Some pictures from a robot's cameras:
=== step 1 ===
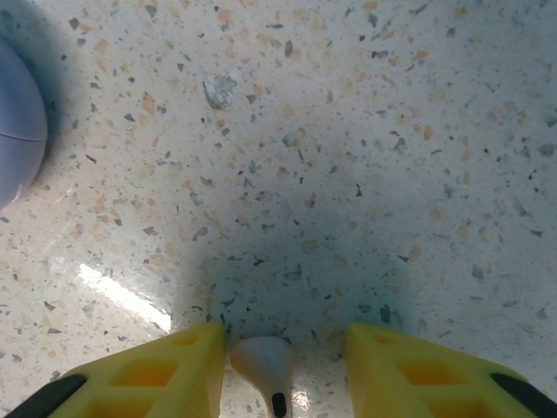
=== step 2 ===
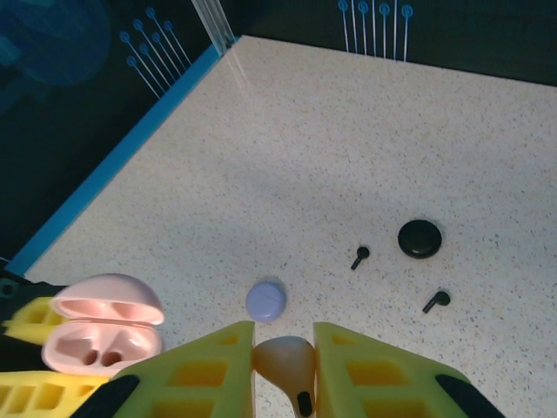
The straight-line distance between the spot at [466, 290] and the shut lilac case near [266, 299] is 22.8 cm.
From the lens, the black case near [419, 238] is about 40.1 cm away.
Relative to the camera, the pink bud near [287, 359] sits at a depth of 8.1 cm.
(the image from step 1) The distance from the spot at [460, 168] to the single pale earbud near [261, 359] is 7.0 cm.
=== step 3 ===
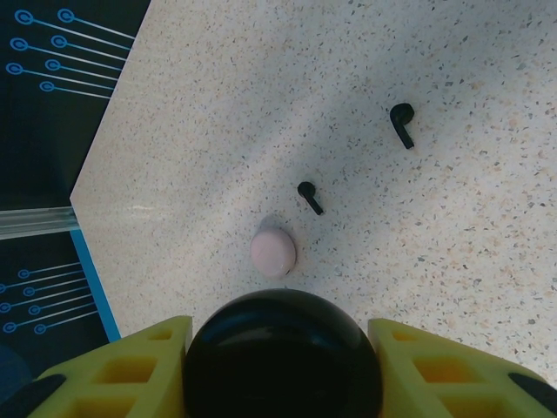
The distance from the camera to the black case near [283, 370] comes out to 7.6 cm.
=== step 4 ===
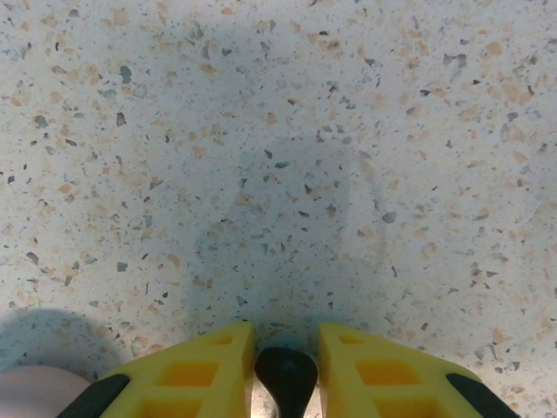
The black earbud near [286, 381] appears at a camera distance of 8.6 cm.
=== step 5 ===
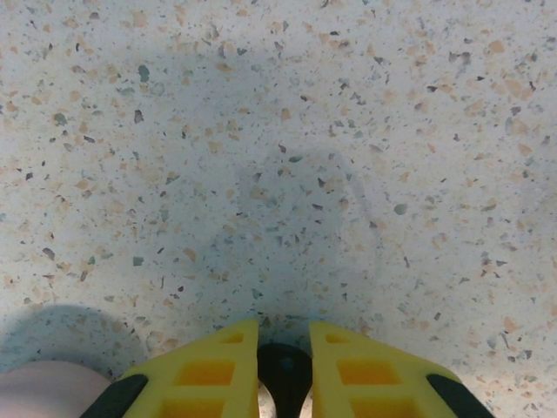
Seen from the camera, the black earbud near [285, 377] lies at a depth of 8.8 cm.
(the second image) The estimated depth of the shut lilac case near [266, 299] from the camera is 41.5 cm.
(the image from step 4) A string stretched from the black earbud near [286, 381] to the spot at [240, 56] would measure 8.4 cm.
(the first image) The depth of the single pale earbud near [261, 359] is 8.5 cm.
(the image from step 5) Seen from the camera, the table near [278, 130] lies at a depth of 9.3 cm.
